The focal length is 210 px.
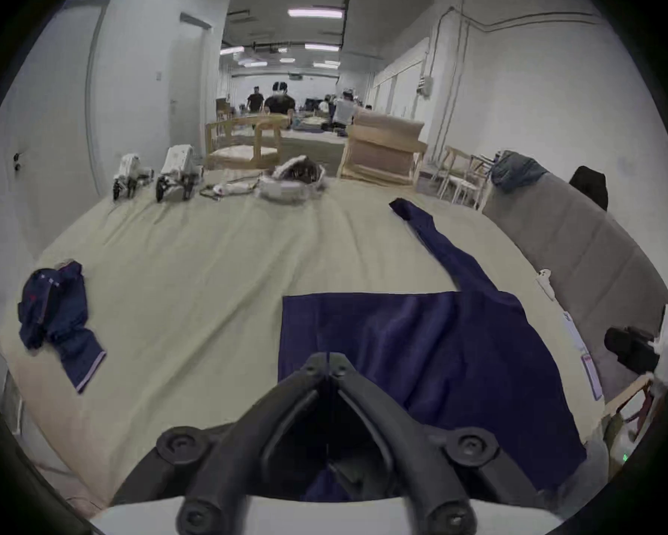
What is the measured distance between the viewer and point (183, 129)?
1.995m

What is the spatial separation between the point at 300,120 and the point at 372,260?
5.319 metres

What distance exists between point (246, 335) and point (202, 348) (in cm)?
6.7

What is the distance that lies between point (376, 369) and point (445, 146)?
3911mm

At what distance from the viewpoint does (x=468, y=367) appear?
26.7cm

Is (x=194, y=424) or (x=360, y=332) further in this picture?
(x=360, y=332)

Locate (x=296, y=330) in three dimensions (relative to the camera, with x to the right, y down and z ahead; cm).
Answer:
(-5.4, 9.1, 29.5)

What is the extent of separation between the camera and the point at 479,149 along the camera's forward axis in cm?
244.6

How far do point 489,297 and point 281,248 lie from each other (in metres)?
0.469

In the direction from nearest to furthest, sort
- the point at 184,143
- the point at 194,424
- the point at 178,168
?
1. the point at 194,424
2. the point at 178,168
3. the point at 184,143

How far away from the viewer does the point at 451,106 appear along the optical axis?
2474mm

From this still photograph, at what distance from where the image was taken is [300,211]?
58.8 centimetres

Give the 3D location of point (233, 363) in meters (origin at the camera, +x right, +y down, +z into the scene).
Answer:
(-0.132, 0.127, 0.243)

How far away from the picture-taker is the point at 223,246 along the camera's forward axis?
419 millimetres

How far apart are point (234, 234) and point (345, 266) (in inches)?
10.57

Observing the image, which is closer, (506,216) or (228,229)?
(228,229)

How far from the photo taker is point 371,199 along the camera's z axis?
0.749 m

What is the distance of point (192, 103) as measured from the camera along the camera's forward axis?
193.0cm

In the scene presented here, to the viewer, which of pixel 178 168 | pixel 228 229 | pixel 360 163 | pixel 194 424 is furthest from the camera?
pixel 360 163

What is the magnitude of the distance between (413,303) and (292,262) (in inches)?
9.38

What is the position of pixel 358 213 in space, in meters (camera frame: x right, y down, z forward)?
(0.074, -0.165, 0.633)

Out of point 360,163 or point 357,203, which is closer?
point 357,203

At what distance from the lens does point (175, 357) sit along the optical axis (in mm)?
224
